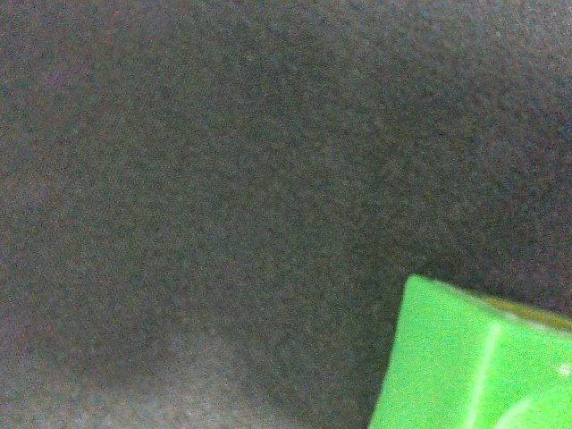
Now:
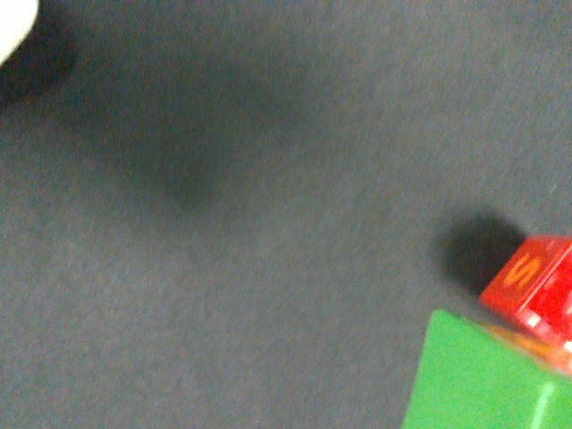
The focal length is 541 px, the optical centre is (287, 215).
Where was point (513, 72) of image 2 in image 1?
out of view
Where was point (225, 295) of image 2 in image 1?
[264, 203]
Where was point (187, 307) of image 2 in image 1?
[174, 240]
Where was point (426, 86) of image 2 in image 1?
out of view
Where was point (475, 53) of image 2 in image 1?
out of view
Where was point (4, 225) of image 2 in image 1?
out of view
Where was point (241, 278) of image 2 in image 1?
[299, 158]
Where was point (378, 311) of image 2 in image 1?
out of view
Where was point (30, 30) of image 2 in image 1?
out of view
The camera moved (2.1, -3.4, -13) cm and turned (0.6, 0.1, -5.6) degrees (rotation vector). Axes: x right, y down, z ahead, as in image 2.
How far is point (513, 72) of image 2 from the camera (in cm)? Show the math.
Same point in image 1: out of view, so can't triangulate
Depth by eye ~ 21.8 cm
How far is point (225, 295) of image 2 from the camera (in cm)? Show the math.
Same point in image 1: (264, 203)
Lens distortion: small
Without the rotation = (264, 203) rotated by (-0.6, -0.1, 5.6) degrees = (264, 206)
Shift in y = 206 - 295 = -89 px
Pixels from centre = 206 - 215 = -9 px
Depth = (focal length * move down - pixels from centre * move ahead) / shift = (541 * (-3.4) - (-9) * (-13)) / (-89) = (-1839.4 - 117) / (-89) = -1956.4 / (-89) = 22.0 cm
